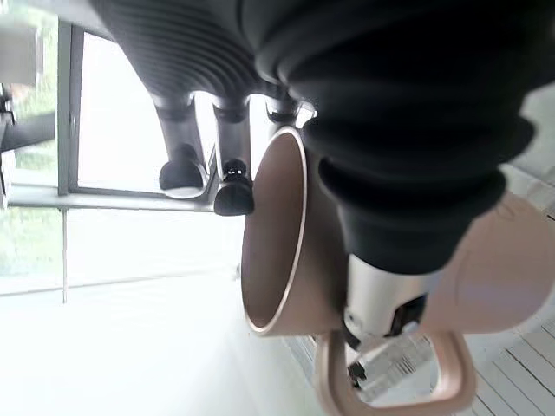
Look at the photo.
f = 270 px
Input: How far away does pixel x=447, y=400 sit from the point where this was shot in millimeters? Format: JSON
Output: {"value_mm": 120}
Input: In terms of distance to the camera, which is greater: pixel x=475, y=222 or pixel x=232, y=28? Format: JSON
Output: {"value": "pixel x=475, y=222"}
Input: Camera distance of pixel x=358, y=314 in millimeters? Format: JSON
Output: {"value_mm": 91}
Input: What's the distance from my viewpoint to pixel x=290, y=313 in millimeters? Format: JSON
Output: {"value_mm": 99}
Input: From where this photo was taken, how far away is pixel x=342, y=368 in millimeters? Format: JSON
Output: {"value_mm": 101}
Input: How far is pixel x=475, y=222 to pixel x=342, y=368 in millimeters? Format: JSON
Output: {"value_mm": 79}
